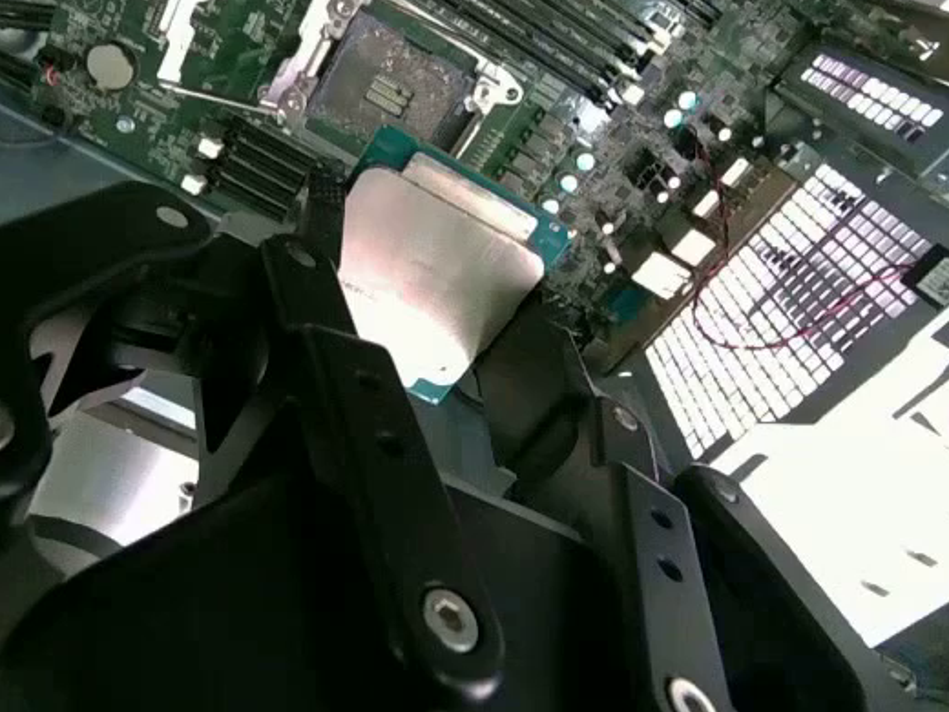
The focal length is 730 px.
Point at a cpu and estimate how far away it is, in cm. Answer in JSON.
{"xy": [437, 274], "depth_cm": 14.7}
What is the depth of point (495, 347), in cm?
15.5
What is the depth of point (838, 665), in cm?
8.3
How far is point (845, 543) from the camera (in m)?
0.495
